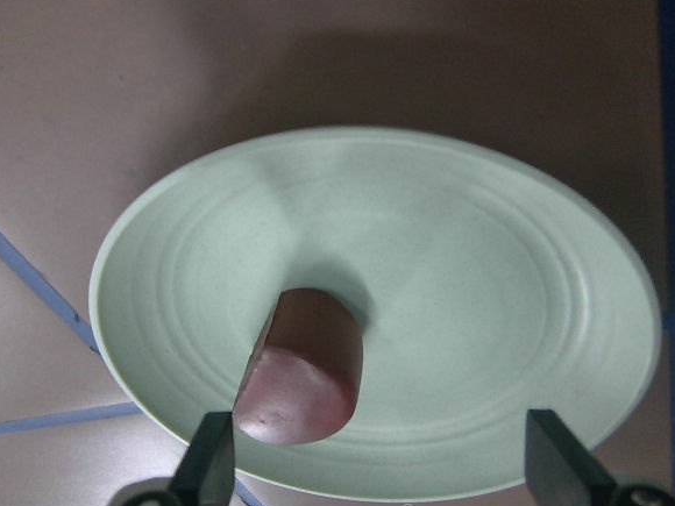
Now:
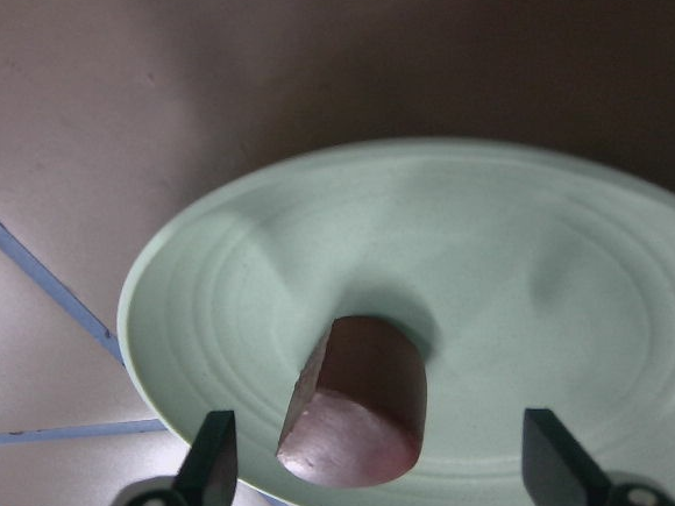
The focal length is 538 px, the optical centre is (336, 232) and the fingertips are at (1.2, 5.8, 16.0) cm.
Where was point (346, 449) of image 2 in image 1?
[291, 402]
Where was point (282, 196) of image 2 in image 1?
[233, 179]
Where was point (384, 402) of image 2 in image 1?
[323, 356]
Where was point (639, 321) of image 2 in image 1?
[536, 287]
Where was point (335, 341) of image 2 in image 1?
[281, 309]
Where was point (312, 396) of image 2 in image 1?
[261, 353]
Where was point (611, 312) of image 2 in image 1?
[513, 279]
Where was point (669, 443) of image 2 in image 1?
[571, 397]
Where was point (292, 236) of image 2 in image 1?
[244, 217]
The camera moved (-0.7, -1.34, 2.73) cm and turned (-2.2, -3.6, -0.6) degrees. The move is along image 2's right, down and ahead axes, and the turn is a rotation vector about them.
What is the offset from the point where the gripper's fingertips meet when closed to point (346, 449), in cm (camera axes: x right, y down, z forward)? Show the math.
Match in image 1: (291, 402)
Lens distortion: small
Without the rotation = (291, 402) rotated by (2.2, 3.6, 0.6) degrees = (324, 379)
Shift in y = 379 − 449 = -70 px
Pixels from centre = 379 − 232 = 147 px
Depth = (focal length × move down − pixels from centre × move ahead) ÷ shift = (538 × (-1.34) − 147 × 2.73) ÷ (-70) = (-720.92 − 401.31) ÷ (-70) = -1122.23 ÷ (-70) = 16.0 cm
Right of the camera = (x − centre x) × depth ÷ focal length = (346 − 336) × 16.0 ÷ 538 = 0.3 cm
Down from the camera = (y − centre y) × depth ÷ focal length = (449 − 232) × 16.0 ÷ 538 = 6.5 cm
From the fingertips = (right, down, depth) − fingertips = (0.3, 6.5, 16.0) − (1.2, 5.8, 16.0) = (-0.9, 0.7, 0.0) cm
Would the fingertips close on that exact spot? yes
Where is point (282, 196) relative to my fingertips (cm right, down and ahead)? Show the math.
Match in image 1: (233, 179)
Lens distortion: small
Without the rotation = (233, 179) rotated by (2.2, 3.6, 0.6) degrees = (268, 158)
Shift in y = 158 − 196 = -38 px
Pixels from centre = 158 − 232 = -74 px
Depth = (focal length × move down − pixels from centre × move ahead) ÷ shift = (538 × (-1.34) − (-74) × 2.73) ÷ (-38) = (-720.92 − (-202.02)) ÷ (-38) = -518.9 ÷ (-38) = 13.7 cm
Right of the camera = (x − centre x) × depth ÷ focal length = (282 − 336) × 13.7 ÷ 538 = -1.4 cm
Down from the camera = (y − centre y) × depth ÷ focal length = (196 − 232) × 13.7 ÷ 538 = -0.9 cm
From the fingertips = (right, down, depth) − fingertips = (-1.4, -0.9, 13.7) − (1.2, 5.8, 16.0) = (-2.6, -6.7, -2.3) cm
Would the fingertips close on that exact spot? no
